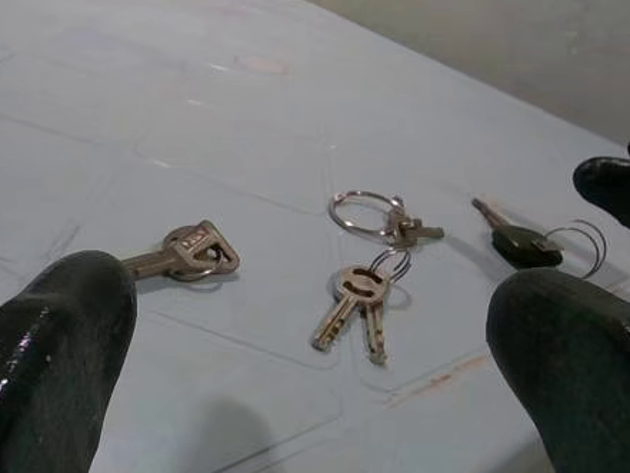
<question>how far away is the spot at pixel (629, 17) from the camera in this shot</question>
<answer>84.2 centimetres</answer>
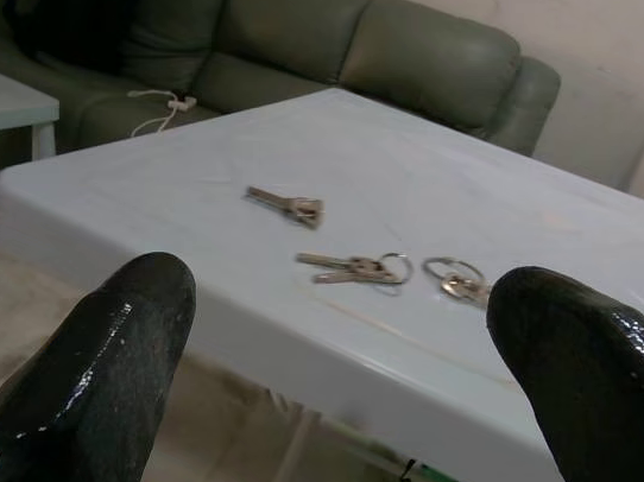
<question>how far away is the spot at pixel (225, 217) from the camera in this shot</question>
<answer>30.8 centimetres</answer>
